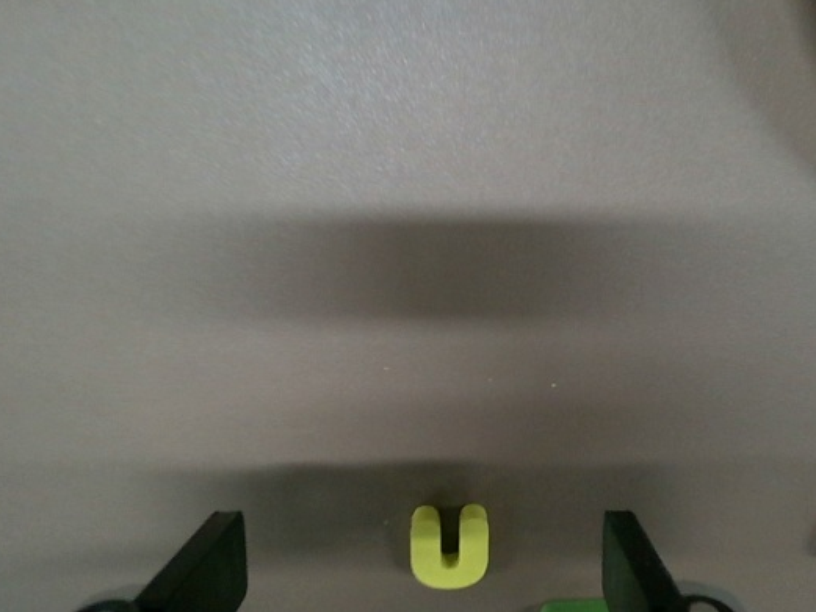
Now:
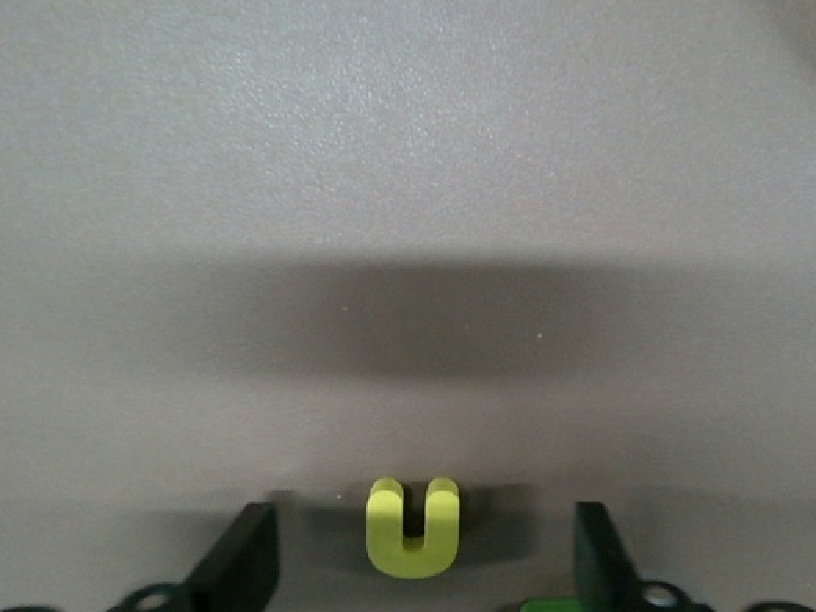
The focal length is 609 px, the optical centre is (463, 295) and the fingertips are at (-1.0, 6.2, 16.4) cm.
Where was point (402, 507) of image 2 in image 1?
[440, 530]
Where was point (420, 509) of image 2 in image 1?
[455, 530]
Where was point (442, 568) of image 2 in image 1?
[475, 579]
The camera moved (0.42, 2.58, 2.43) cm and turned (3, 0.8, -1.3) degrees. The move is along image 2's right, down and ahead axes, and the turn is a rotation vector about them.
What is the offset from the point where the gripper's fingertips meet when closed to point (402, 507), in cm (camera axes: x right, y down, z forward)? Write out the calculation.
Match in image 1: (440, 530)
Lens distortion: small
With the camera's turn undone = (440, 530) rotated by (-3, -0.8, 1.3) degrees = (425, 567)
Parallax in y = 567 - 507 = 60 px
Pixels from centre = 567 - 295 = 272 px
Depth = (focal length × move down - pixels from centre × move ahead) / parallax = (609 × 2.58 - 272 × 2.43) / 60 = (1571.22 - 660.96) / 60 = 910.26 / 60 = 15.2 cm
Right of the camera = (x - centre x) × depth / focal length = (402 - 463) × 15.2 / 609 = -1.5 cm
Down from the camera = (y - centre y) × depth / focal length = (507 - 295) × 15.2 / 609 = 5.3 cm
Offset = (right, down, depth) - fingertips = (-1.5, 5.3, 15.2) - (-1.0, 6.2, 16.4) = (-0.5, -0.9, -1.2) cm
Would closing now pinch that exact spot? maybe
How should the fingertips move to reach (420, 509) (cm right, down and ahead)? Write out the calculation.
Match in image 1: (455, 530)
Lens distortion: small
With the camera's turn undone = (455, 530) rotated by (-3, -0.8, 1.3) degrees = (440, 567)
Parallax in y = 567 - 509 = 58 px
Pixels from centre = 567 - 295 = 272 px
Depth = (focal length × move down - pixels from centre × move ahead) / parallax = (609 × 2.58 - 272 × 2.43) / 58 = (1571.22 - 660.96) / 58 = 910.26 / 58 = 15.7 cm
Right of the camera = (x - centre x) × depth / focal length = (420 - 463) × 15.7 / 609 = -1.1 cm
Down from the camera = (y - centre y) × depth / focal length = (509 - 295) × 15.7 / 609 = 5.5 cm
Offset = (right, down, depth) - fingertips = (-1.1, 5.5, 15.7) - (-1.0, 6.2, 16.4) = (-0.1, -0.7, -0.7) cm
Would closing now pinch that exact spot? yes
